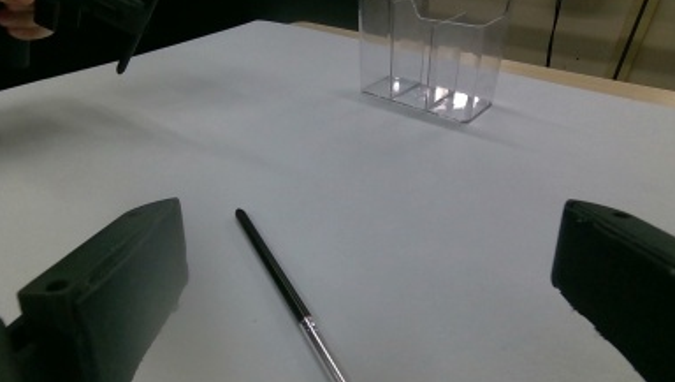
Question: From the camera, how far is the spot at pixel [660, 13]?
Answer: 1122 mm

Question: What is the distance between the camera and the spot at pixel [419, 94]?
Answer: 361 mm

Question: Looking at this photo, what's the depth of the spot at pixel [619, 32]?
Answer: 1200 mm

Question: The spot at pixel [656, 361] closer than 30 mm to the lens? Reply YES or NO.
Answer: NO

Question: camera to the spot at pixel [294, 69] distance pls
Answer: 479 mm

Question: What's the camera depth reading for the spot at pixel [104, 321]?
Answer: 60 mm

